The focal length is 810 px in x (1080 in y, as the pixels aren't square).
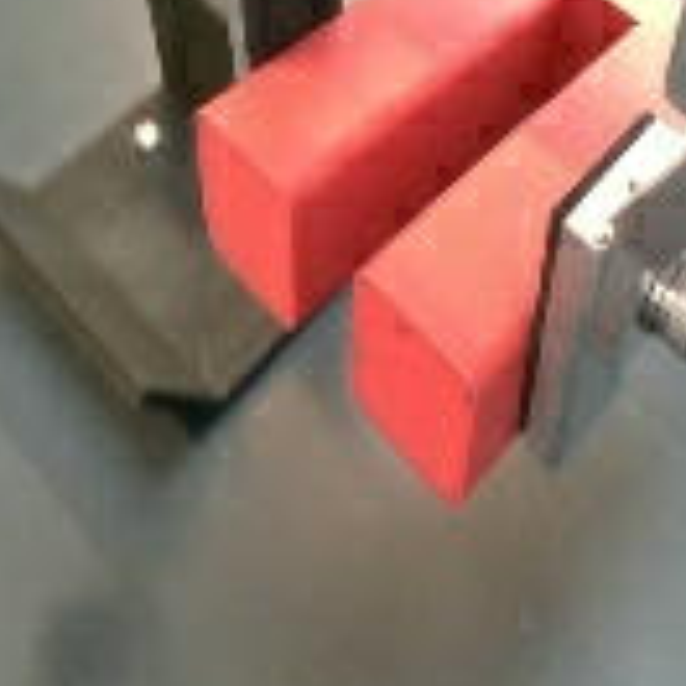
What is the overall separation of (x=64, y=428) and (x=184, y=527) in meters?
0.056

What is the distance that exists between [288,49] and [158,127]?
0.217 m

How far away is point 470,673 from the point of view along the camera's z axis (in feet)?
0.801

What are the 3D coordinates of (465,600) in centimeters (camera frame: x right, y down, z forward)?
(3.9, 6.2, 25.6)

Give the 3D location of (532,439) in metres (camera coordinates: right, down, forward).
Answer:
(0.031, 0.012, 0.129)

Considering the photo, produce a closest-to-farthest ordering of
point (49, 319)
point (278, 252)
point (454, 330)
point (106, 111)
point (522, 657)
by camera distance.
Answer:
point (454, 330)
point (278, 252)
point (522, 657)
point (49, 319)
point (106, 111)

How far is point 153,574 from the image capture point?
26.5 cm

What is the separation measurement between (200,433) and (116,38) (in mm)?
184

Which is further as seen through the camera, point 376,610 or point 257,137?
point 376,610

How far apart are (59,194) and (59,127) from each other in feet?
0.140

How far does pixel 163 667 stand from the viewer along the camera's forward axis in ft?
0.818

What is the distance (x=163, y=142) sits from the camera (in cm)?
35.4

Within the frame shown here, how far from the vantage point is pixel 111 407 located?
0.298m

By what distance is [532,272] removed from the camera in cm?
12.1

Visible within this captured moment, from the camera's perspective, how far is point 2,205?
30.6 cm

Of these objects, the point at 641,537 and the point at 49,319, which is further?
the point at 49,319

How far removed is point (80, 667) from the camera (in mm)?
251

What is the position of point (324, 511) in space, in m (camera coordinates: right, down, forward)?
(-0.006, 0.043, 0.274)

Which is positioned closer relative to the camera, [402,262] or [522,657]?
[402,262]

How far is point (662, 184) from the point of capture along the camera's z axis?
4.04 inches

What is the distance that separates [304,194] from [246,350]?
169 millimetres

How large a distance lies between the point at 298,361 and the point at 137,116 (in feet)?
0.401

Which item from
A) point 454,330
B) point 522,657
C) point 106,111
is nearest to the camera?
point 454,330
